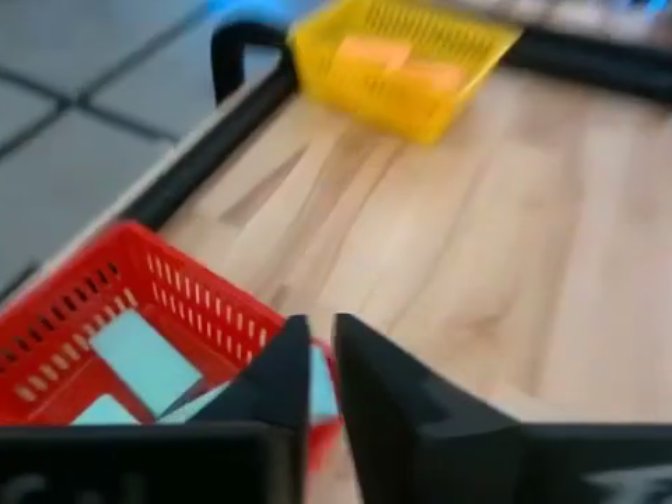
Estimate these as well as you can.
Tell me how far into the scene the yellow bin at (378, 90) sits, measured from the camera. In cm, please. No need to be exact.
35 centimeters

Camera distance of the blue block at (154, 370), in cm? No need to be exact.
23 centimeters

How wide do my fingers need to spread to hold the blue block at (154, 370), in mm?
28 millimeters

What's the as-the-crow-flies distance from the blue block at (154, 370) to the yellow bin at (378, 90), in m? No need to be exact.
0.27 meters

